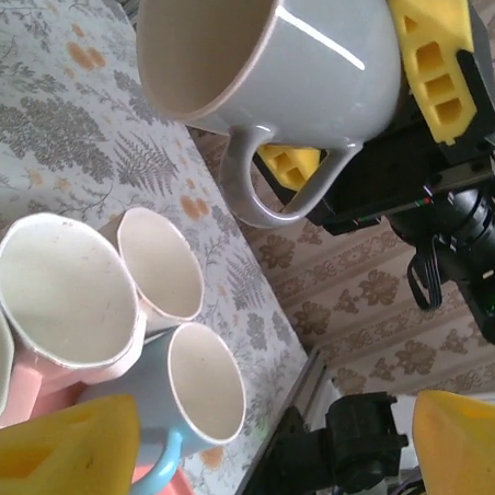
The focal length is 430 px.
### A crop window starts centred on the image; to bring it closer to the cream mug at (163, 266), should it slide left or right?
left

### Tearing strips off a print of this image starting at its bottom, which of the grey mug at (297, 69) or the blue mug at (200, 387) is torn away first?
the blue mug

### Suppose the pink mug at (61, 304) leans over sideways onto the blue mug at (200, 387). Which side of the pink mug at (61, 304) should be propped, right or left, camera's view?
right

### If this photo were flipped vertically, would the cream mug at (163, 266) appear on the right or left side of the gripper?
left

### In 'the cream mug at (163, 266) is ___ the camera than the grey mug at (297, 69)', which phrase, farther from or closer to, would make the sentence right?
farther from

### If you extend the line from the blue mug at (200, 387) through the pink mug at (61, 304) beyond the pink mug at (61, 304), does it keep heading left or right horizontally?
left

